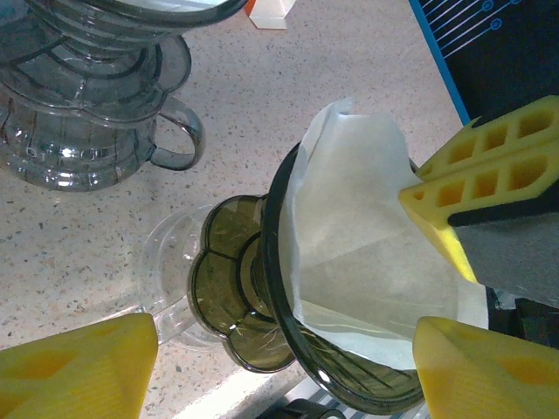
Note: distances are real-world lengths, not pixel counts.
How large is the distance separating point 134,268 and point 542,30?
2.275 feet

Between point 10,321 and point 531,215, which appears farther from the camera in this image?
point 10,321

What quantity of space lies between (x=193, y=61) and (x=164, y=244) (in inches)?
6.91

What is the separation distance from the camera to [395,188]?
13.3 cm

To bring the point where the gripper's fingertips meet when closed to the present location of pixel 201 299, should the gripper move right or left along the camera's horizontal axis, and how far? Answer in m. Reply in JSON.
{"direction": "left", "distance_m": 0.038}

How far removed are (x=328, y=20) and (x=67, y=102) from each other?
0.408 metres

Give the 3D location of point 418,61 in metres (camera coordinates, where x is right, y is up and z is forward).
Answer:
(0.240, 0.254, 0.581)

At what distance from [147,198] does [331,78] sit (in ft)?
0.932

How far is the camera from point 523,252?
3.78 inches

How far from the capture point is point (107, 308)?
22.3 cm

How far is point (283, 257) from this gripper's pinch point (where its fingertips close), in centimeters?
2.1

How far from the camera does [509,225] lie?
3.54 inches

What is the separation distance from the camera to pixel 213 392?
0.246 meters

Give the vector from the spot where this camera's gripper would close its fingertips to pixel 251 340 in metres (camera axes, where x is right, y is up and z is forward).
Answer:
(-0.015, -0.031, 0.074)

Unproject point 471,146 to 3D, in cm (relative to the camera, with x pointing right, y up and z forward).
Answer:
(6.9, 2.3, 12.2)

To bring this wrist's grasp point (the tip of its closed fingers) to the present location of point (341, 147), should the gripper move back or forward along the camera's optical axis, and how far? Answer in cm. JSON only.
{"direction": "forward", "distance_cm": 1.9}

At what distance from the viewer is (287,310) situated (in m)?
0.098

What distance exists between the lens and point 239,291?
0.558 ft

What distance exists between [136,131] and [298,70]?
0.793 feet

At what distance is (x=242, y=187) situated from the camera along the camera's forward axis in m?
0.309

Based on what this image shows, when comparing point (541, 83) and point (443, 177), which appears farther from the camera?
point (541, 83)

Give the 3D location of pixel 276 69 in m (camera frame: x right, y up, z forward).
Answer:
(-0.003, 0.155, 0.375)

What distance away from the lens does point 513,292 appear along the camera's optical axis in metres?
0.115

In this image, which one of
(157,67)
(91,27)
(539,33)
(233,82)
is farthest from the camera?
(539,33)

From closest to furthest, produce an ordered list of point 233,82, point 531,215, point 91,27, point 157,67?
point 531,215 → point 91,27 → point 157,67 → point 233,82

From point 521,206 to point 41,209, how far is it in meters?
0.253

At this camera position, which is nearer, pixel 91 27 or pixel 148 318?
pixel 148 318
